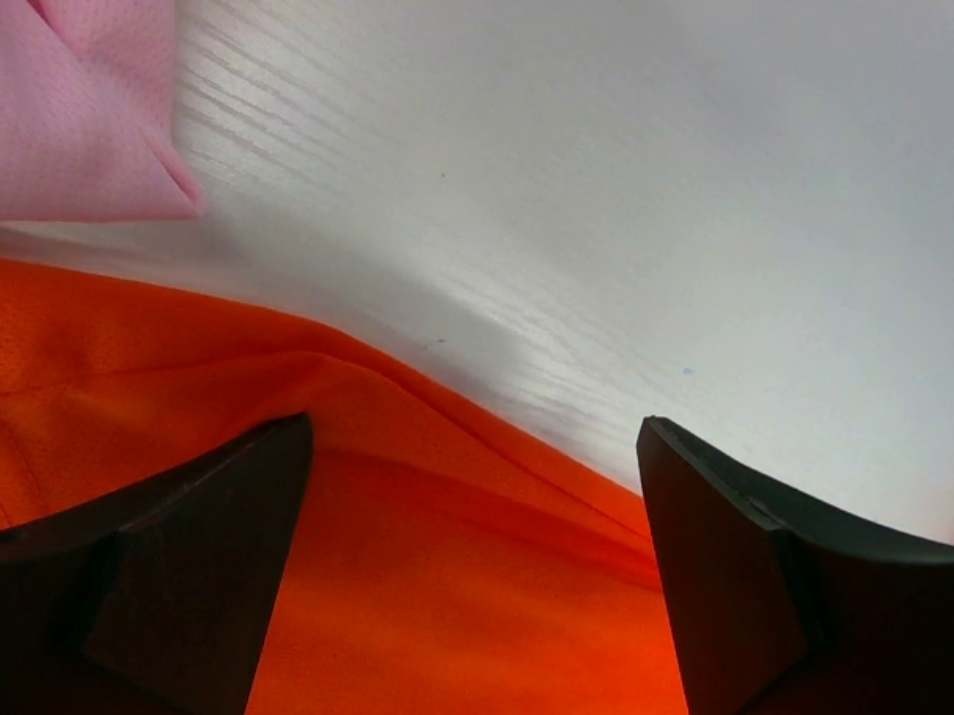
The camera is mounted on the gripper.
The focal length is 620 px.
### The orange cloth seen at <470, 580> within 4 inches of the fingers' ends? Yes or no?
yes

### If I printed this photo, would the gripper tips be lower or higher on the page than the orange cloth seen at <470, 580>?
higher

